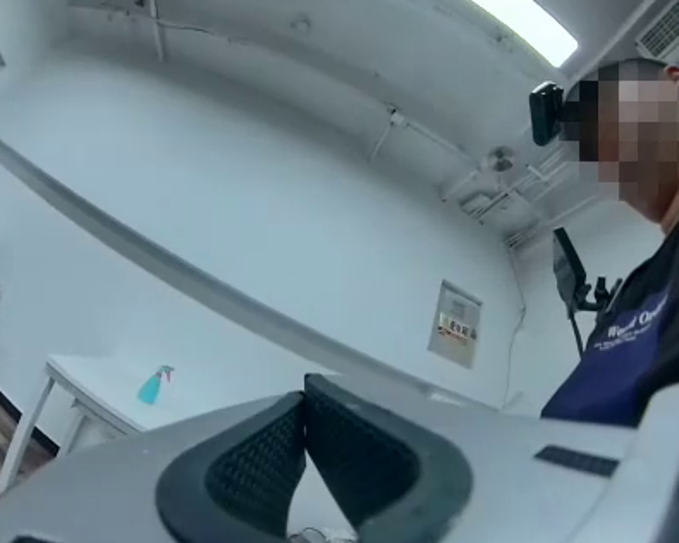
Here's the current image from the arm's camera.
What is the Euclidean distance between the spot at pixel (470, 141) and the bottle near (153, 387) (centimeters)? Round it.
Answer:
roughly 264 cm
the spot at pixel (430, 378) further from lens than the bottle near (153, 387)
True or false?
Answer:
true
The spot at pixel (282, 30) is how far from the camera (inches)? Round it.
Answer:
roughly 60 in
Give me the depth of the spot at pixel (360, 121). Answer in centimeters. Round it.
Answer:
roughly 193 cm
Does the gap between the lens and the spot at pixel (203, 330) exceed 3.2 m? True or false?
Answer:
false
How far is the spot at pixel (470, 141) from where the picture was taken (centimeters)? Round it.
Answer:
roughly 188 cm
